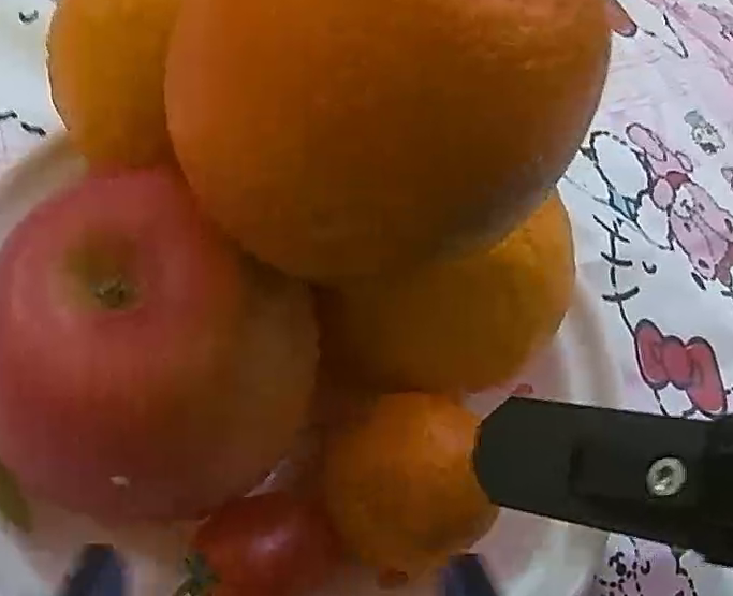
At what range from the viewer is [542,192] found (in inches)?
3.92

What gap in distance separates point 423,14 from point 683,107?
0.289 metres

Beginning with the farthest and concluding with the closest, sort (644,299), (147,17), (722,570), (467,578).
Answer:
(644,299), (722,570), (147,17), (467,578)

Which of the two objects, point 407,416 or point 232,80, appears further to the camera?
point 407,416

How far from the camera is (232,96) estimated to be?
0.089 meters

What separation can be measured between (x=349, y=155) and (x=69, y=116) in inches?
3.92

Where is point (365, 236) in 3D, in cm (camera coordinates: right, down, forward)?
(0.0, -0.9, 9.9)

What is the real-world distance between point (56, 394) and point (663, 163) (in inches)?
10.79

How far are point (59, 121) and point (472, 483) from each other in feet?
0.598

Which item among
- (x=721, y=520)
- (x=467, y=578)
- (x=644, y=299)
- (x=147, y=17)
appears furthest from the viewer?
(x=644, y=299)

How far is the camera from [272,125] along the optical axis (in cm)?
8.7

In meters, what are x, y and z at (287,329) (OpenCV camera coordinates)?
(-0.016, 0.006, 0.132)

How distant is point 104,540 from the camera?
0.468 ft

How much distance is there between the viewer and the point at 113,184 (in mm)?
126

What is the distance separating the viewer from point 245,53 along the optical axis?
0.277ft

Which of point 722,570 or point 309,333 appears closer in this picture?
point 309,333

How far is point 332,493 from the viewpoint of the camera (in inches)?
5.84

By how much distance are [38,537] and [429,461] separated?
0.094 meters

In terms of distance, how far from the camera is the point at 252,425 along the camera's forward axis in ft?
0.415

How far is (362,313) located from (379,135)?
0.073 m

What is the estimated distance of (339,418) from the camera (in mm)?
158

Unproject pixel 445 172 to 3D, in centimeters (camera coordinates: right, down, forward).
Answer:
(1.1, -1.7, 8.6)

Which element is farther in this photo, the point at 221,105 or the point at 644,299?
the point at 644,299
